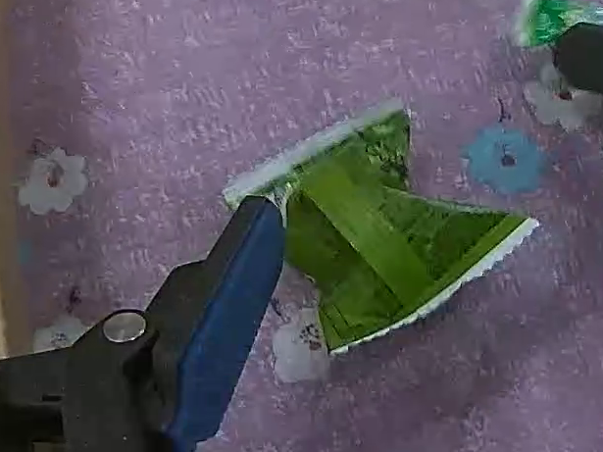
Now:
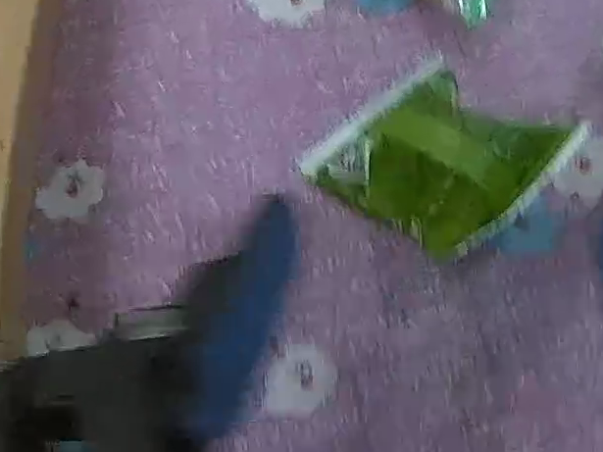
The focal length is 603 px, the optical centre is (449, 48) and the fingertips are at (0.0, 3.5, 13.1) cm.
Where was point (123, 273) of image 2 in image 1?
[117, 260]
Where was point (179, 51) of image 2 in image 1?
[143, 20]
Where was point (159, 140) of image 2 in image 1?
[134, 118]
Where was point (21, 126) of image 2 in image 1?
out of view
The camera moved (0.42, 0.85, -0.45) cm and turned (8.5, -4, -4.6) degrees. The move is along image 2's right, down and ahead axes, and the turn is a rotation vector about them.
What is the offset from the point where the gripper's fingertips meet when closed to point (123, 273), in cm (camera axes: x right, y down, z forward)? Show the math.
Match in image 1: (117, 260)
Lens distortion: too large to triangulate
Depth by eye ≈ 13.0 cm
Right of the camera ≈ -8.3 cm
Down from the camera ≈ 5.7 cm
Offset = (right, down, depth) − fingertips = (-8.3, 5.7, 13.0) − (0.0, 3.5, 13.1) = (-8.3, 2.2, -0.1) cm
Would the fingertips close on that exact spot? no
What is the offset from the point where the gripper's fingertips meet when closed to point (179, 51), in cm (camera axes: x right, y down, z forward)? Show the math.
Match in image 1: (143, 20)
Lens distortion: too large to triangulate
Depth by eye ≈ 17.5 cm
Right of the camera ≈ -8.4 cm
Down from the camera ≈ 0.1 cm
Offset = (right, down, depth) − fingertips = (-8.4, 0.1, 17.5) − (0.0, 3.5, 13.1) = (-8.4, -3.4, 4.4) cm
Would the fingertips close on that exact spot? no
